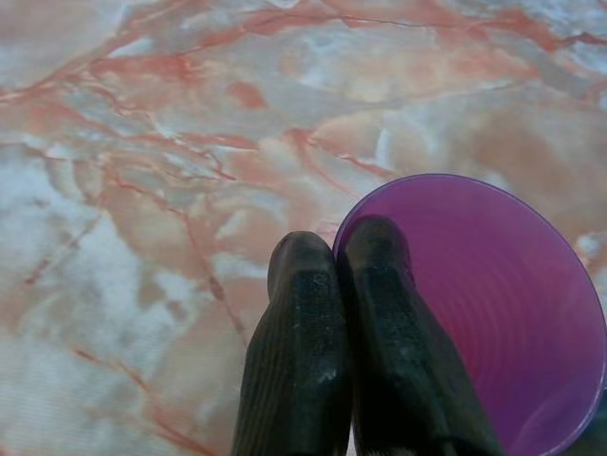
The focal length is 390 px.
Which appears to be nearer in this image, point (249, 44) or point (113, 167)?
point (113, 167)

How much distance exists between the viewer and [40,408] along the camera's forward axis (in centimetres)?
15.3

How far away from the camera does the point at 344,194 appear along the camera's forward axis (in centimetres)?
22.4

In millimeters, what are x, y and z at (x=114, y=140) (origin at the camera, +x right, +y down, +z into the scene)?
(-108, -51, 218)

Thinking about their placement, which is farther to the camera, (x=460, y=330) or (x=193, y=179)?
(x=193, y=179)

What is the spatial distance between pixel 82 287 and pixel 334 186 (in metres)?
0.14

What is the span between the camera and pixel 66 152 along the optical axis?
0.21 metres

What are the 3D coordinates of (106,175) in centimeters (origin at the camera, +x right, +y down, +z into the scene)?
(-10.7, -2.9, 20.7)

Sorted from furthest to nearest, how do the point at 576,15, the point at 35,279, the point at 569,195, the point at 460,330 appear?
the point at 576,15, the point at 569,195, the point at 35,279, the point at 460,330

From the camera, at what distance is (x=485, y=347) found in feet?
0.41

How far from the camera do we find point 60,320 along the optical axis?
6.66 inches

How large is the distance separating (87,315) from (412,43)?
0.29 meters

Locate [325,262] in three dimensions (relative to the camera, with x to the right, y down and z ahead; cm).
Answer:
(0.4, 0.7, 8.2)

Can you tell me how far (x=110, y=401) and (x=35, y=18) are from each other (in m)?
0.25

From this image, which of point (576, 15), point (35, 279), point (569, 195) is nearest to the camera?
point (35, 279)

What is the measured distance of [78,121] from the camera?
0.22 m

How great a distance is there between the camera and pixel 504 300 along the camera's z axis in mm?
122

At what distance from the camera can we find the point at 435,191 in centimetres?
12.1

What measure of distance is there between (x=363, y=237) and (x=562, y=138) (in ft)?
0.85

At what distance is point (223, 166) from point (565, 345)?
179mm

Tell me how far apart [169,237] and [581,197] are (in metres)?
0.26

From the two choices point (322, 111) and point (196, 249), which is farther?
point (322, 111)

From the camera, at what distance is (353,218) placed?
110 millimetres
